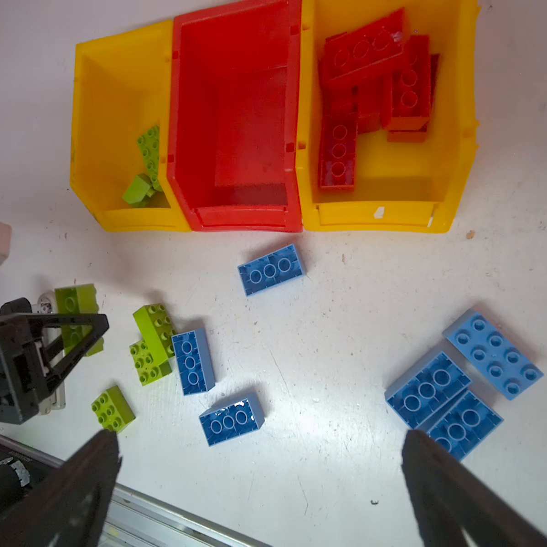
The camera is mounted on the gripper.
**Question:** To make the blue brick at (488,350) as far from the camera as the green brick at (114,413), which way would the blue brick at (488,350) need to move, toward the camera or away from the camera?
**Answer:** Away from the camera.

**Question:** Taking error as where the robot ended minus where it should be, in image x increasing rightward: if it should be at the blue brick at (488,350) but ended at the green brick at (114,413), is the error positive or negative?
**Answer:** Negative.

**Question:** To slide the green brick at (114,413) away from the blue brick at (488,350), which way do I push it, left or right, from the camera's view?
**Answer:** Left.

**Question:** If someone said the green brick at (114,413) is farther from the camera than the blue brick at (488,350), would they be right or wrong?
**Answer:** Right.

